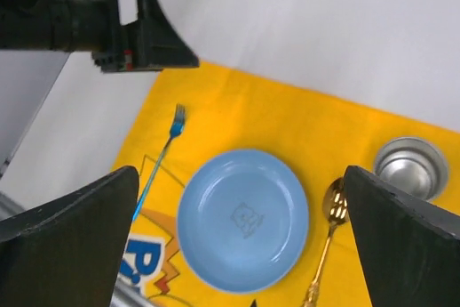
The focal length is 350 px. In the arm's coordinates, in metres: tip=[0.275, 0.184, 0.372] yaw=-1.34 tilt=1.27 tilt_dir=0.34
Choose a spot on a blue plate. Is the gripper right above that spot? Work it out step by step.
Blue plate: pixel (243, 205)
Going straight down, the gripper lands at: (330, 235)
Offset right in the picture: about -0.123 m
Offset up in the picture: about 0.046 m
Picture right, in the arm's axes = (cos(yaw), sin(yaw)) = (cos(-1.34), sin(-1.34)) = (0.229, -0.973)
Picture up, in the arm's axes = (-sin(yaw), cos(yaw)) = (0.973, 0.229)
Move = offset right * picture right + offset up * picture up = -0.123 * (0.229, -0.973) + 0.046 * (0.973, 0.229) = (0.017, 0.130) m
New position = tip + move = (0.275, 0.184) + (0.017, 0.130) = (0.292, 0.314) m
Distance to move = sqrt(0.017^2 + 0.130^2) = 0.131 m
Lined up (within 0.02 m)? 0.131 >= 0.02, so no
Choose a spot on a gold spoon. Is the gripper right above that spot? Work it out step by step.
Gold spoon: pixel (334, 205)
Going straight down, the gripper lands at: (330, 235)
Offset right in the picture: about 0.010 m
Offset up in the picture: about 0.037 m
Picture right, in the arm's axes = (cos(yaw), sin(yaw)) = (cos(-1.34), sin(-1.34)) = (0.229, -0.973)
Picture up, in the arm's axes = (-sin(yaw), cos(yaw)) = (0.973, 0.229)
Move = offset right * picture right + offset up * picture up = 0.010 * (0.229, -0.973) + 0.037 * (0.973, 0.229) = (0.038, -0.001) m
New position = tip + move = (0.275, 0.184) + (0.038, -0.001) = (0.313, 0.183) m
Distance to move = sqrt(0.038^2 + (-0.001)^2) = 0.038 m
Lined up (within 0.02 m)? 0.038 >= 0.02, so no
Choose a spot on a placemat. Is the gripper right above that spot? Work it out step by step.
Placemat: pixel (321, 133)
Going straight down, the gripper lands at: (330, 235)
Offset right in the picture: about -0.002 m
Offset up in the picture: about 0.144 m
Picture right, in the arm's axes = (cos(yaw), sin(yaw)) = (cos(-1.34), sin(-1.34)) = (0.229, -0.973)
Picture up, in the arm's axes = (-sin(yaw), cos(yaw)) = (0.973, 0.229)
Move = offset right * picture right + offset up * picture up = -0.002 * (0.229, -0.973) + 0.144 * (0.973, 0.229) = (0.140, 0.035) m
New position = tip + move = (0.275, 0.184) + (0.140, 0.035) = (0.415, 0.219) m
Distance to move = sqrt(0.140^2 + 0.035^2) = 0.144 m
Lined up (within 0.02 m)? 0.144 >= 0.02, so no
